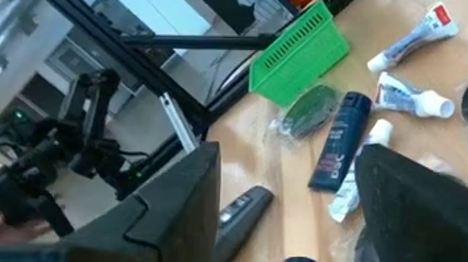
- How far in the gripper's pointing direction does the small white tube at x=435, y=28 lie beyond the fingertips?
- About 324 millimeters along the axis.
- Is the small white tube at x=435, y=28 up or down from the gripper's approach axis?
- The gripper should go down.
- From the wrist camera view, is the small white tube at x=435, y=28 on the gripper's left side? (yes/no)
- no
